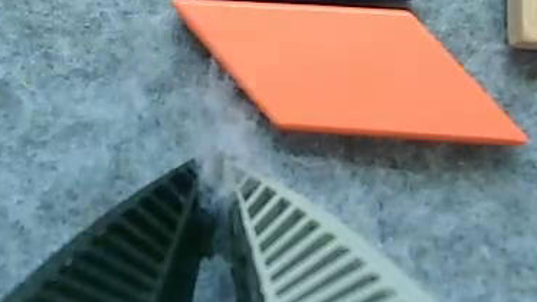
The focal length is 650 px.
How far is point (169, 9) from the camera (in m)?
0.138
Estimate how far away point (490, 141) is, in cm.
12.4
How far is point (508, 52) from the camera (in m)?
0.134
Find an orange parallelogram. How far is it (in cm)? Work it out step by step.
Position in the image: (350, 72)
Endpoints: (345, 135), (355, 7)
Apparent size = sqrt((355 - 345)**2 + (135 - 7)**2) = 128 px
Physical size ~ 2.5 cm
Depth = focal length * physical size / apparent size = 650 * 2.5 / 128 = 12.7 cm
